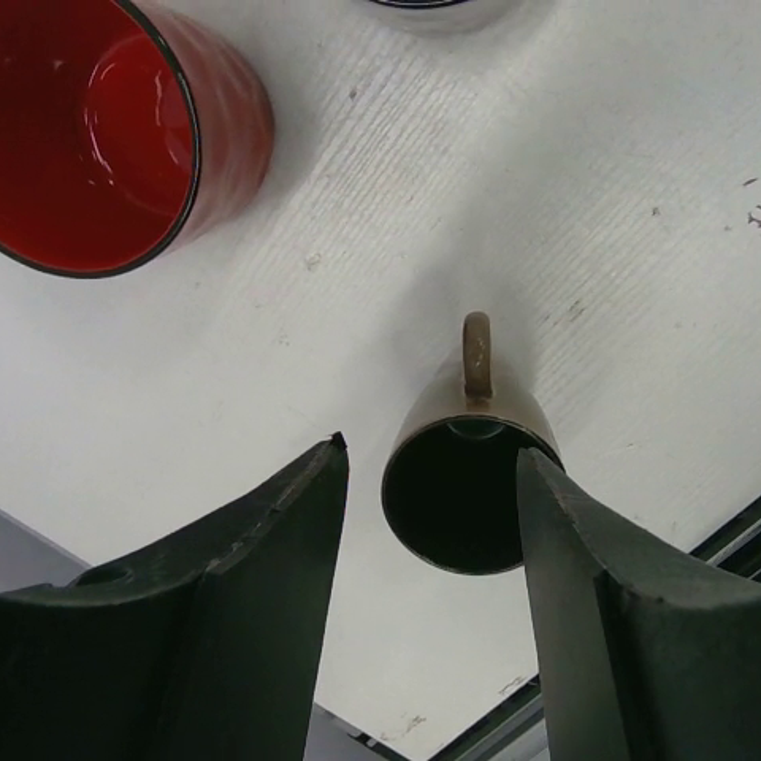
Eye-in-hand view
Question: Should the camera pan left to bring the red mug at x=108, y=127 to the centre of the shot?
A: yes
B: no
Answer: A

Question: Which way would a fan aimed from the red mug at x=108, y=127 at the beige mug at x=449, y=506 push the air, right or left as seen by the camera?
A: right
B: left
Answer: A

